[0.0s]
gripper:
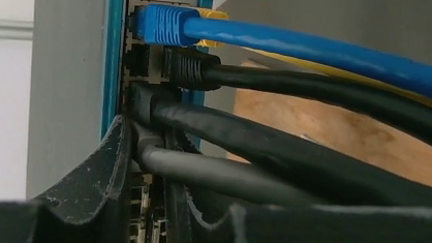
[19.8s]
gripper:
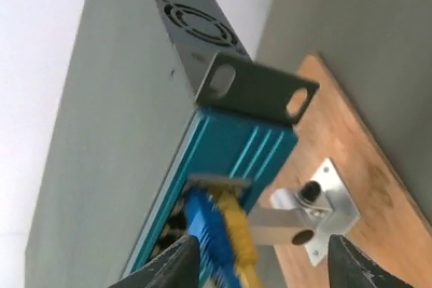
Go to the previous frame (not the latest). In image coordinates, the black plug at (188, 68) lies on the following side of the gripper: right.
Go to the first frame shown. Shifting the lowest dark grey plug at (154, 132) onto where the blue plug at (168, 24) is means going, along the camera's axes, 0.4 cm to the right, 3.4 cm up and 0.2 cm back.
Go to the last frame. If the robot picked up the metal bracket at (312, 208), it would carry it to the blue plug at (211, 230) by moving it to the left in the frame.
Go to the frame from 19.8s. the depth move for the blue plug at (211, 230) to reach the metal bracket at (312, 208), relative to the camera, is farther
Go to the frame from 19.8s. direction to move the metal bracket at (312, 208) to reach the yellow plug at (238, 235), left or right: left
